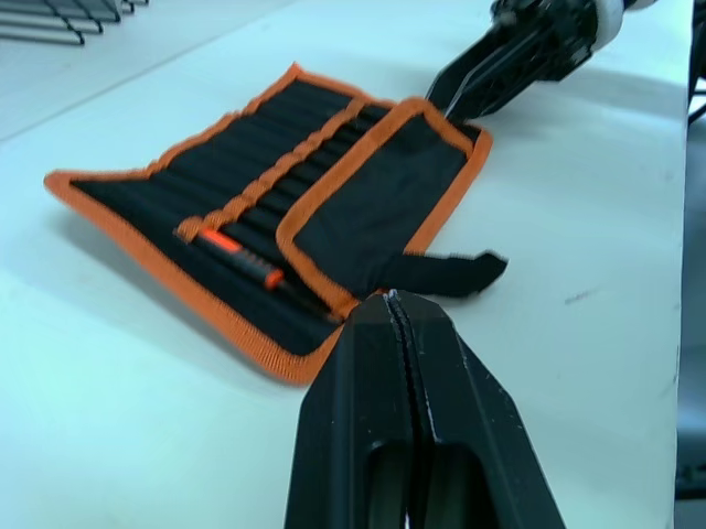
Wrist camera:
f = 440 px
1. Is it point 346,238 or point 440,360 that's farther from the camera?
Point 346,238.
2. distance from camera to point 200,231?
194 mm.
3. Distance of point 436,425 from the lens?
58 mm.
4. Distance of point 181,360 from the lens?
166 mm.
